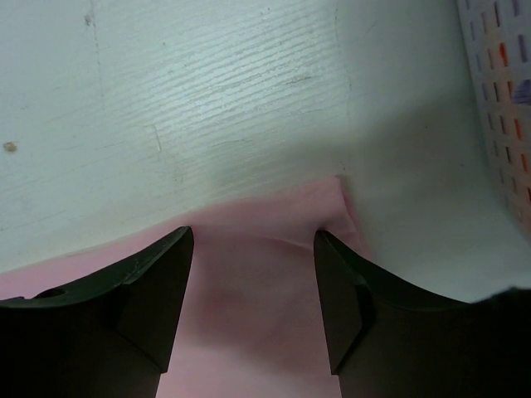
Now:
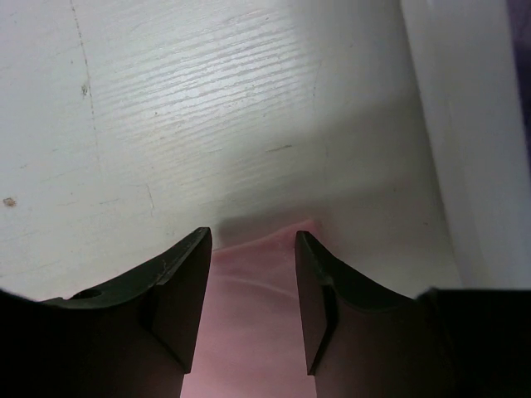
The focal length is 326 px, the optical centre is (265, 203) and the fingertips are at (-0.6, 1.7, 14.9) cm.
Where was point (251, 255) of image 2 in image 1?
[263, 211]
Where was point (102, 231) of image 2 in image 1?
[106, 178]
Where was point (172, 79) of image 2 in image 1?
[182, 6]
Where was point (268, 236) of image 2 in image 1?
[284, 191]
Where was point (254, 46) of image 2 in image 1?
out of view
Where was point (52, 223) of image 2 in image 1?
[54, 170]
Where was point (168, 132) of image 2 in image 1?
[177, 65]
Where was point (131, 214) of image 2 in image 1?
[137, 158]
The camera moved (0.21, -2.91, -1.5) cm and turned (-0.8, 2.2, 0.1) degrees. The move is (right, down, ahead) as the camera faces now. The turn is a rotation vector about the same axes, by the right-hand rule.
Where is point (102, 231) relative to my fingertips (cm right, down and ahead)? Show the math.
Match in image 1: (106, 178)
Lens distortion: small
Corrected for the turn = (106, 178) rotated by (0.8, -2.2, -0.1) degrees = (90, 173)
Disparity in y = 173 - 231 = -58 px
Pixels from centre = 173 - 203 = -30 px
Depth = (focal length × move down - pixels from centre × move ahead) / disparity = (326 × (-2.91) - (-30) × (-1.5)) / (-58) = (-948.66 - 45) / (-58) = -993.66 / (-58) = 17.1 cm
Right of the camera = (x - centre x) × depth / focal length = (102 - 265) × 17.1 / 326 = -8.6 cm
Down from the camera = (y - centre y) × depth / focal length = (231 - 203) × 17.1 / 326 = 1.5 cm
From the fingertips = (right, down, depth) - fingertips = (-8.6, 1.5, 17.1) - (-0.6, 1.7, 14.9) = (-8.0, -0.2, 2.2) cm
Is that point where the fingertips would close? no
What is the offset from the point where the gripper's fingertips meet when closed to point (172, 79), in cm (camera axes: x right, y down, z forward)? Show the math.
Match in image 1: (182, 6)
Lens distortion: small
Corrected for the turn = (182, 6) rotated by (0.8, -2.2, -0.1) degrees = (167, -2)
Disparity in y = -2 - 79 = -81 px
Pixels from centre = -2 - 203 = -205 px
Depth = (focal length × move down - pixels from centre × move ahead) / disparity = (326 × (-2.91) - (-205) × (-1.5)) / (-81) = (-948.66 - 307.5) / (-81) = -1256.16 / (-81) = 15.5 cm
Right of the camera = (x - centre x) × depth / focal length = (172 - 265) × 15.5 / 326 = -4.4 cm
Down from the camera = (y - centre y) × depth / focal length = (79 - 203) × 15.5 / 326 = -5.9 cm
From the fingertips = (right, down, depth) - fingertips = (-4.4, -5.9, 15.5) - (-0.6, 1.7, 14.9) = (-3.8, -7.6, 0.6) cm
Is that point where the fingertips would close? no
